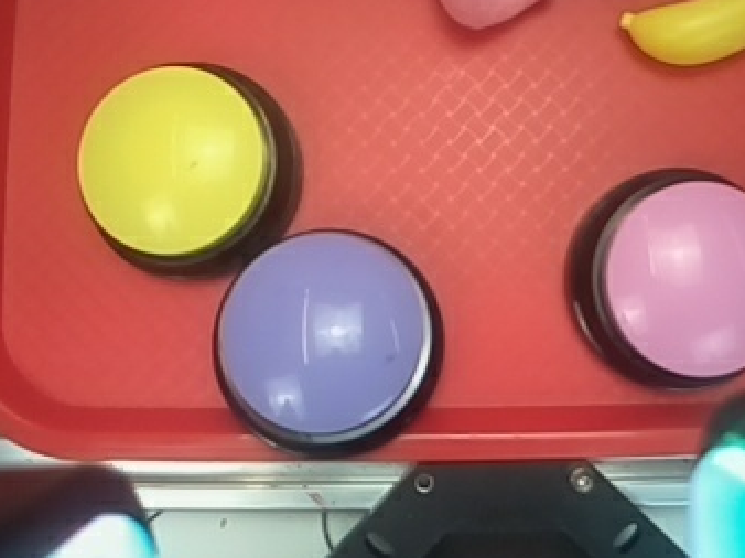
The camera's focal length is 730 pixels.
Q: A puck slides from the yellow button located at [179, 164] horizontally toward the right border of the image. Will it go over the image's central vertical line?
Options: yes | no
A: yes
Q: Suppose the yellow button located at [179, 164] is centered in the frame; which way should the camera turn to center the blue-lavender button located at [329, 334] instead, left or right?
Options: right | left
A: right
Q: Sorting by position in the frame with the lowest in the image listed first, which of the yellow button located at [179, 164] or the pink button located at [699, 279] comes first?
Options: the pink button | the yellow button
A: the pink button
